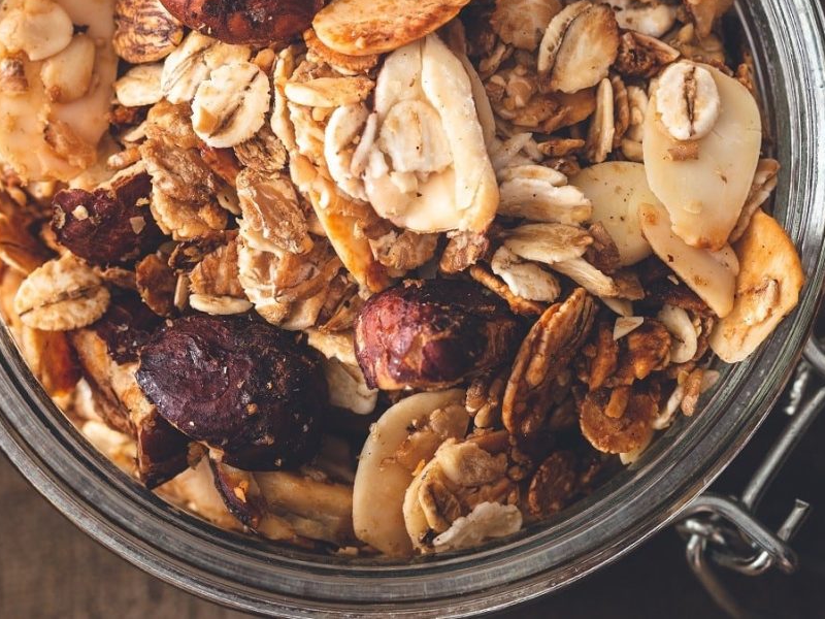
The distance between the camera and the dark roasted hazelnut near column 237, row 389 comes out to 15 centimeters.
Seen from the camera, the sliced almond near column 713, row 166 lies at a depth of 15 centimeters.
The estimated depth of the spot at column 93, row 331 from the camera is 16 centimeters.
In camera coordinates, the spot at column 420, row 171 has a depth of 15 centimeters.
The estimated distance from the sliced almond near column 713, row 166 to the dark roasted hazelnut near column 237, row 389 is 5 centimeters.
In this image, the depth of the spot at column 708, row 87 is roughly 15 centimeters.
